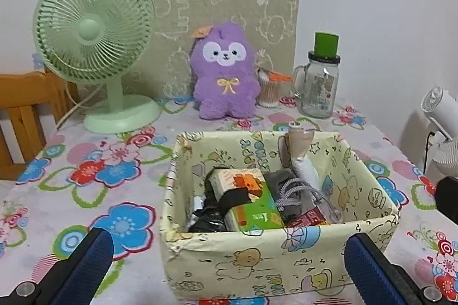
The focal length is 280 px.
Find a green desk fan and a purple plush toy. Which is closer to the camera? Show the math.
Green desk fan: pixel (94, 38), depth ≈ 38.5 cm
Purple plush toy: pixel (223, 72), depth ≈ 55.6 cm
Comparison: 38.5 < 55.6
Answer: green desk fan
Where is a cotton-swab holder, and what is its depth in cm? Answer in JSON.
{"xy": [270, 88], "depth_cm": 62.0}
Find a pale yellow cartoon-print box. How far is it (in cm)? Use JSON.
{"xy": [270, 258], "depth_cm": 19.7}
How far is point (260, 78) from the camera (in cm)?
62.3
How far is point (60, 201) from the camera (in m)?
0.345
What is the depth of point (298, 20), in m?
0.626
